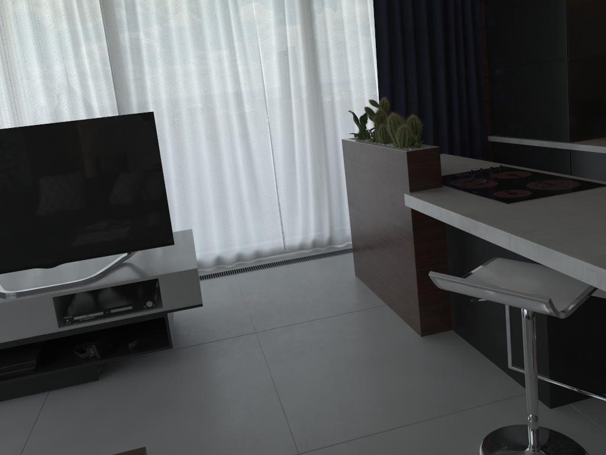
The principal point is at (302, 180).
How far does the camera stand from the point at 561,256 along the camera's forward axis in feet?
4.96

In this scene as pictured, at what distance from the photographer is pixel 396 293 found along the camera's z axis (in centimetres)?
294

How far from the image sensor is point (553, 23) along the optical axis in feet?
11.7

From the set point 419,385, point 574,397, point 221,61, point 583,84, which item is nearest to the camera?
point 574,397

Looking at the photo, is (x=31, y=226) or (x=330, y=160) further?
(x=330, y=160)

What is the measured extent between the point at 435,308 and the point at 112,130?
1.87 meters

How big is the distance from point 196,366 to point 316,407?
0.76m

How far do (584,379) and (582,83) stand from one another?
2223mm

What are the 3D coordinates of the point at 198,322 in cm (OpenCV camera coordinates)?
(-64, 86, 318)

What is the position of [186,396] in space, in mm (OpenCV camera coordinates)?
(-535, 984, 2392)

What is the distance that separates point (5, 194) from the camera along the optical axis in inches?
99.9

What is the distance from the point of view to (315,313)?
3128mm

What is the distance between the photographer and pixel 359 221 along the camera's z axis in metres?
3.41

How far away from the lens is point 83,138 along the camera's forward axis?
259 cm

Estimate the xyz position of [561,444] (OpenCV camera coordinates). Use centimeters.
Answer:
(89, 91, 180)

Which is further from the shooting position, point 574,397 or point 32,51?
point 32,51

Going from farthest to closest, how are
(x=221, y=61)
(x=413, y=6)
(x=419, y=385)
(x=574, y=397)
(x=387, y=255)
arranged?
(x=413, y=6) > (x=221, y=61) > (x=387, y=255) > (x=419, y=385) > (x=574, y=397)

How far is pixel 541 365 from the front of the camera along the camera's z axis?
6.64ft

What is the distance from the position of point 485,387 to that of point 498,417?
0.69 feet

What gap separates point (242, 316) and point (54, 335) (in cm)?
108

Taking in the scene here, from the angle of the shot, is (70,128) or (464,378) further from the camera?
(70,128)

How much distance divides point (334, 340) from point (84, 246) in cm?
138

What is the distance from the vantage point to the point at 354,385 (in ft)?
7.60
